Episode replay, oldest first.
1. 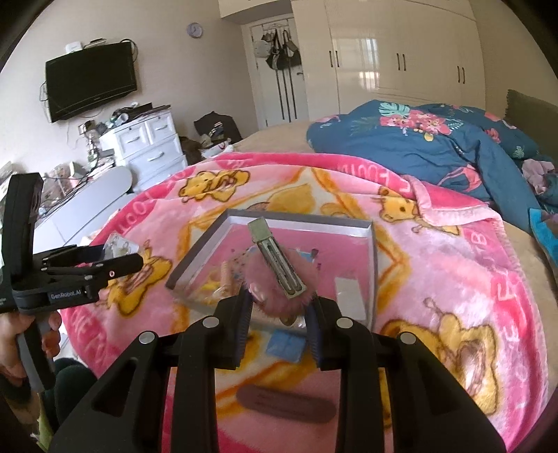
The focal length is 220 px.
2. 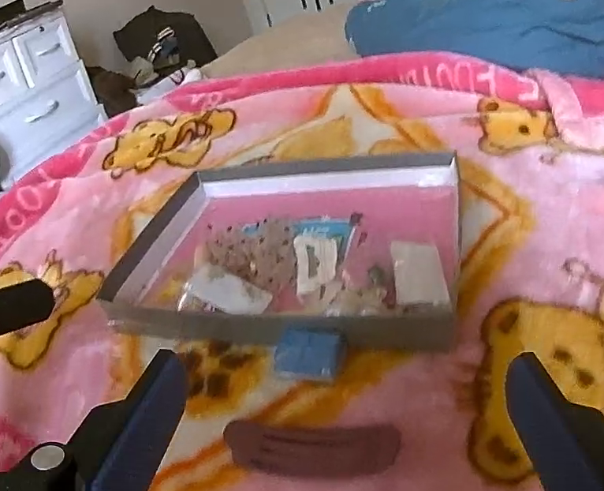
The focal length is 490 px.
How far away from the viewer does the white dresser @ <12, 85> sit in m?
1.3 meters
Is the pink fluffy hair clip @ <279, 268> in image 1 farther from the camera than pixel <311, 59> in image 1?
no
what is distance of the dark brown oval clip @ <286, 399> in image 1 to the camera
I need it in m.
0.2 meters
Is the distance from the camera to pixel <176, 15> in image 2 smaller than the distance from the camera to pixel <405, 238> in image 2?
no
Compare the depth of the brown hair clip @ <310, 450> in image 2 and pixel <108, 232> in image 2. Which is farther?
pixel <108, 232> in image 2
